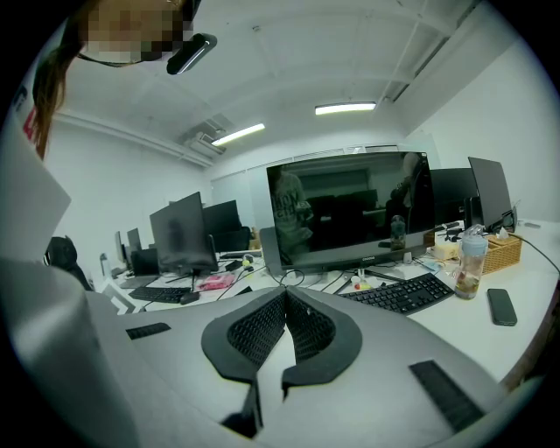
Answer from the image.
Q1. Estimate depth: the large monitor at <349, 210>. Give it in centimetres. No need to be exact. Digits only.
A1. 40

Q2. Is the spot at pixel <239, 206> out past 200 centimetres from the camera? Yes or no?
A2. Yes

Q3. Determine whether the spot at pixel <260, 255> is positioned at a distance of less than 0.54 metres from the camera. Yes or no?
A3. No

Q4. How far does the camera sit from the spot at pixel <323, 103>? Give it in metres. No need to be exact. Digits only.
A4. 2.53

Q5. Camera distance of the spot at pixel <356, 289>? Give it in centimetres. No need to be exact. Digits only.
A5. 40

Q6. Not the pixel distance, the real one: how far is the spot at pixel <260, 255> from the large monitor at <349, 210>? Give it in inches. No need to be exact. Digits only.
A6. 33

